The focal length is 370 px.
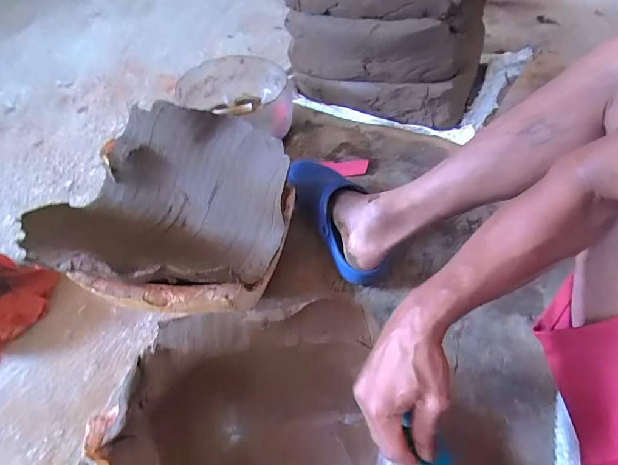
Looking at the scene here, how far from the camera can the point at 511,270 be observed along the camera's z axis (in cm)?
36.1

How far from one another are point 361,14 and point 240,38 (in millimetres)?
580

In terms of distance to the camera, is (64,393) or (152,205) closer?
(64,393)

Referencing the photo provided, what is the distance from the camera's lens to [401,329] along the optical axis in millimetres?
361

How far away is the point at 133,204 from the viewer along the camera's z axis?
25.02 inches

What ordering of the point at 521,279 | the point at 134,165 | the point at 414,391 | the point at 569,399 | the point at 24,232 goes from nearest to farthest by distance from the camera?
the point at 414,391, the point at 521,279, the point at 569,399, the point at 24,232, the point at 134,165

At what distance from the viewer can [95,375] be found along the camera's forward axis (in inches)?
21.89

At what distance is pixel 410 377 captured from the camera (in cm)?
33.7

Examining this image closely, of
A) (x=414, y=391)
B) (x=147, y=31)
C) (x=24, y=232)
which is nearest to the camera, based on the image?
(x=414, y=391)

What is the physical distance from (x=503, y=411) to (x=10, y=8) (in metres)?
1.808

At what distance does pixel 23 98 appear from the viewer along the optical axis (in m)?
0.987

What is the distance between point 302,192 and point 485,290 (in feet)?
1.242

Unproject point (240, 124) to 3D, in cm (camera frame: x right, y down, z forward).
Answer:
(-10.8, -17.1, 59.1)

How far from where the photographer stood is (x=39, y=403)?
532mm

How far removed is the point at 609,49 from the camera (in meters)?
0.423

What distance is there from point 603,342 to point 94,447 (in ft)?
1.742

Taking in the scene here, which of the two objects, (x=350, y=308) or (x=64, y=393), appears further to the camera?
(x=64, y=393)

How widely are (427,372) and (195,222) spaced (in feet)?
1.496

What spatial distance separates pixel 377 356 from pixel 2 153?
3.180 feet

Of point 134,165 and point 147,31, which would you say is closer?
point 134,165

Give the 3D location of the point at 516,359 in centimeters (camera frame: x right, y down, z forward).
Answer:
(30.3, 18.5, 54.8)

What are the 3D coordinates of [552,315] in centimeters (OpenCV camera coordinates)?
(31.3, 10.7, 48.3)

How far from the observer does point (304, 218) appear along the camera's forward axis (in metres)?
0.700
